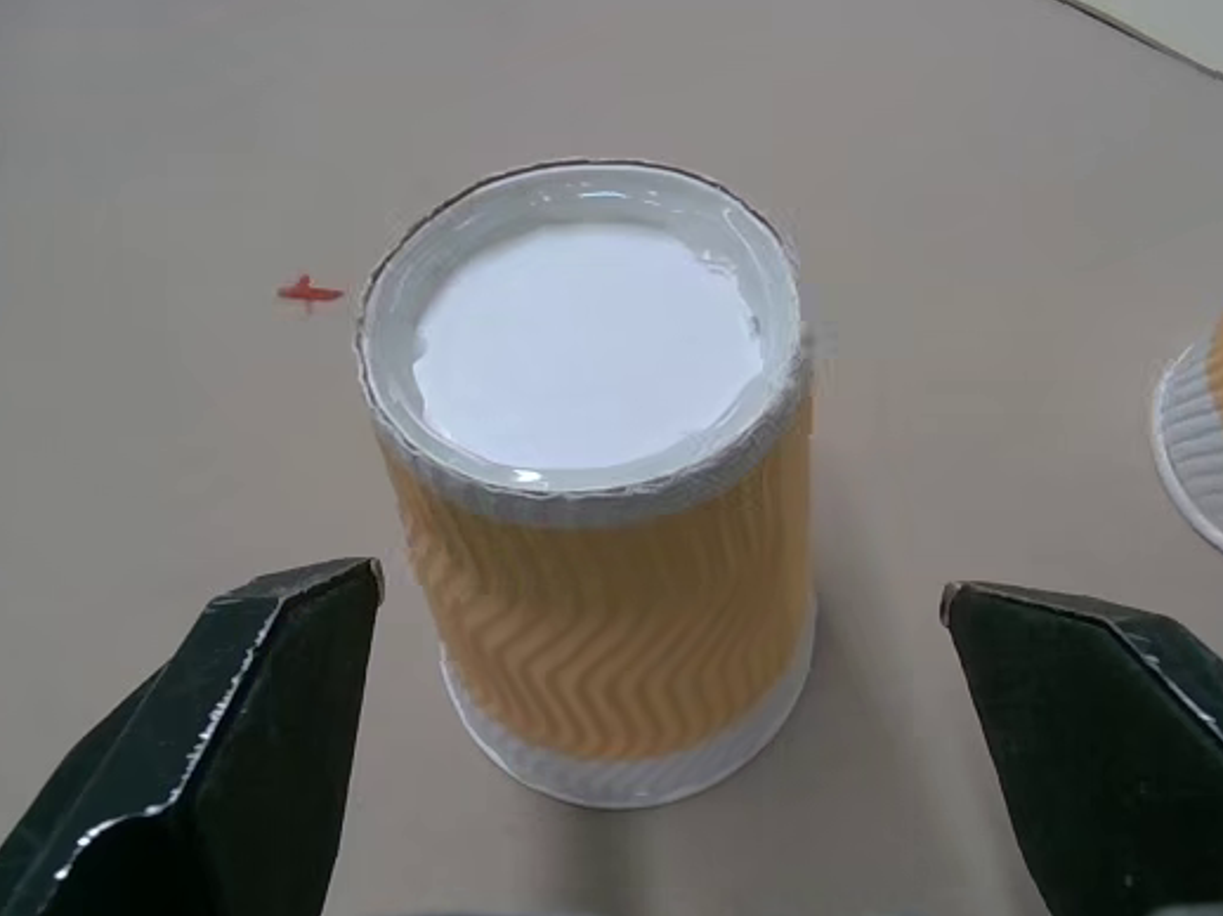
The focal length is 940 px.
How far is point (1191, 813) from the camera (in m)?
0.066
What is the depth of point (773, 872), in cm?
15.2
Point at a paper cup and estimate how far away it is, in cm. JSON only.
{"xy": [589, 364], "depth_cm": 11.1}
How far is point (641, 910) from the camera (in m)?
0.151
